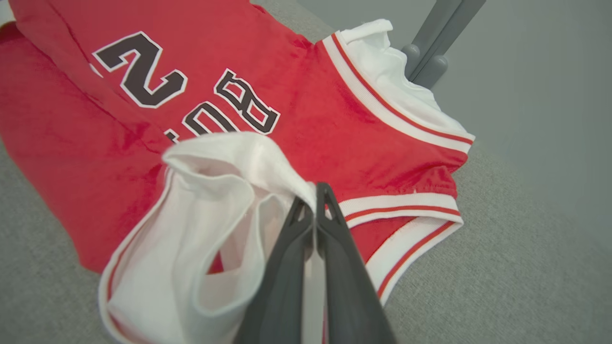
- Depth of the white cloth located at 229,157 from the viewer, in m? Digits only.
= 0.103
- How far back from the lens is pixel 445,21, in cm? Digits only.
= 41.3
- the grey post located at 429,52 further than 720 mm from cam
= No
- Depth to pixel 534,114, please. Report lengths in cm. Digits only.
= 42.1
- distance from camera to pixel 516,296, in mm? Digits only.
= 162
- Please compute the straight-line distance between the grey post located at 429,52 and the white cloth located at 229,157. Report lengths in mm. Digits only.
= 514
